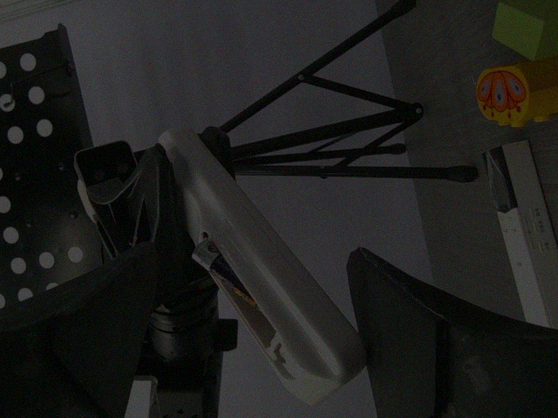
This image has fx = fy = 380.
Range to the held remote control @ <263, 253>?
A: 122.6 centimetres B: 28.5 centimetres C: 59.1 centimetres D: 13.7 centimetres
D
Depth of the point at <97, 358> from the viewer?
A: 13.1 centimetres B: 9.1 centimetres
B
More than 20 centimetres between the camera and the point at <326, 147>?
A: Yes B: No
A
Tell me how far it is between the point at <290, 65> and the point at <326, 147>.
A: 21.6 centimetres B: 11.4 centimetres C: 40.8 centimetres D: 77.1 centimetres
A
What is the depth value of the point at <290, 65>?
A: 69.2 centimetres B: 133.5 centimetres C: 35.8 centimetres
A
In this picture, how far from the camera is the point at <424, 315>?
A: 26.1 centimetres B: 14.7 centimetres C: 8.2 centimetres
C
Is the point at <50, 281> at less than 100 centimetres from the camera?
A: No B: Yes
B
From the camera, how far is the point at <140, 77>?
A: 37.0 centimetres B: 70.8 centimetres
B
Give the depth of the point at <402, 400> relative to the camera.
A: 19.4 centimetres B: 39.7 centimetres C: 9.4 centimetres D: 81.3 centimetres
C
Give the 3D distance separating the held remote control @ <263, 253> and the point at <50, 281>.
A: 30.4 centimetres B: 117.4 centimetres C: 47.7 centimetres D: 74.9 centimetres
C
